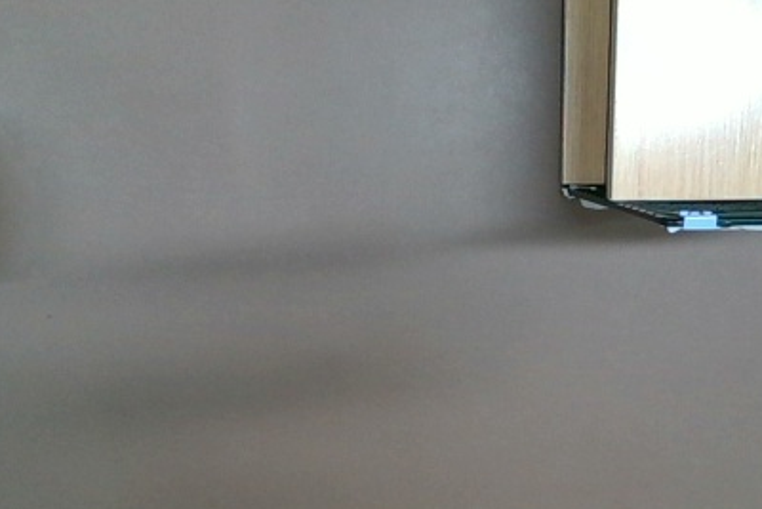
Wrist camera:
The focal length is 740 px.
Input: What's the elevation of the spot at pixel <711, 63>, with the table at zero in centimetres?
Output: About 15.9 cm.
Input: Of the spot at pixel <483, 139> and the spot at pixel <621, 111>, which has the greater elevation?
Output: The spot at pixel <621, 111>.
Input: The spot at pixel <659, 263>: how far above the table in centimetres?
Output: About 0.0 cm.
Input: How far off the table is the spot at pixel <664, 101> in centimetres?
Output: About 16.0 cm.
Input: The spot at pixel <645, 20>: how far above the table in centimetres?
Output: About 16.1 cm.
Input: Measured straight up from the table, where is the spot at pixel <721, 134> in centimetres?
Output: About 15.9 cm.
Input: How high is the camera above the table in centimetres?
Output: About 58.8 cm.
